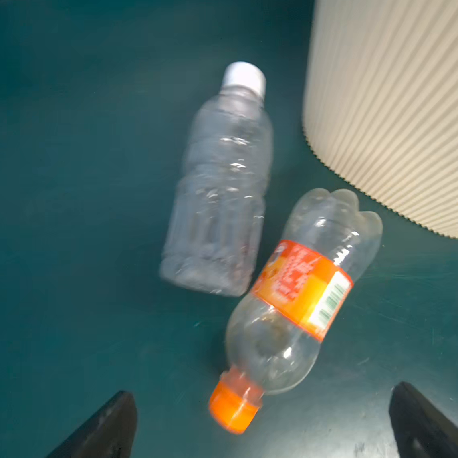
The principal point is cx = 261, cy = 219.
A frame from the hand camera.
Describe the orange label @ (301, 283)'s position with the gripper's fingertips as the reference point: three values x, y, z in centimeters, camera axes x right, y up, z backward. (2.7, 2.8, -6.6)
